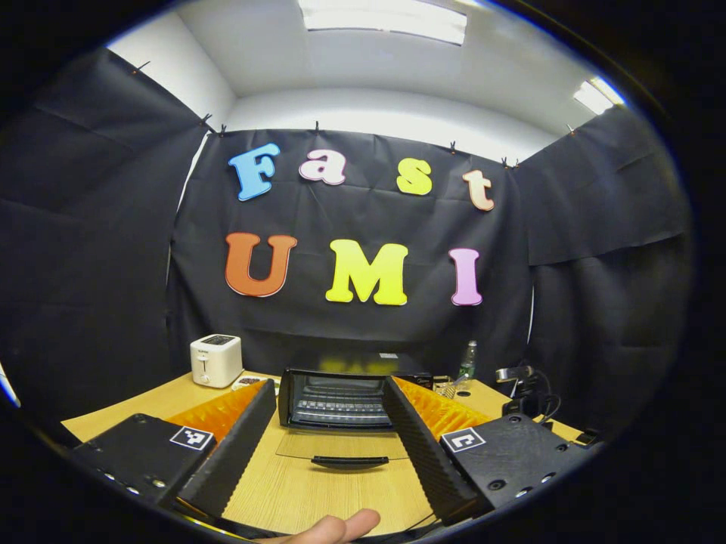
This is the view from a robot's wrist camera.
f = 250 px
1. Determine whether pixel (x=405, y=143) is positioned farther from the camera than the white toaster seen at (x=215, y=360).
yes
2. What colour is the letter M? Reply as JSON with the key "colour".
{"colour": "yellow"}
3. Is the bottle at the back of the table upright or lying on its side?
The bottle is standing upright.
4. How far off is the oven seen at (x=339, y=397) from whoever took this picture? No need to be exact. Reply in plain English.
The depth of the oven seen at (x=339, y=397) is 547mm.
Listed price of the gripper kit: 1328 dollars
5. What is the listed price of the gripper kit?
1328 dollars
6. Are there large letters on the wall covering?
Yes, there are.
